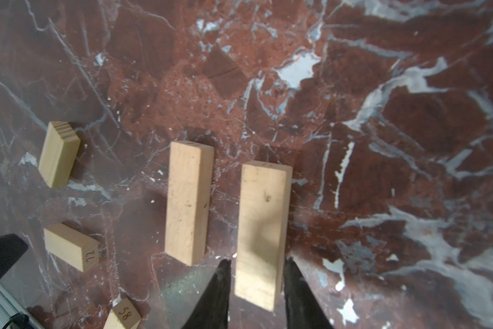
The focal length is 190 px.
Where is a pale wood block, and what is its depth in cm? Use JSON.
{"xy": [62, 141], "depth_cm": 18.1}
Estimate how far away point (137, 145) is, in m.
0.16
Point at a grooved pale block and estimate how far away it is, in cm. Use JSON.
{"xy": [123, 318], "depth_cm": 17.4}
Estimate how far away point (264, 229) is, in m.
0.10
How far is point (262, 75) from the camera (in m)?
0.11
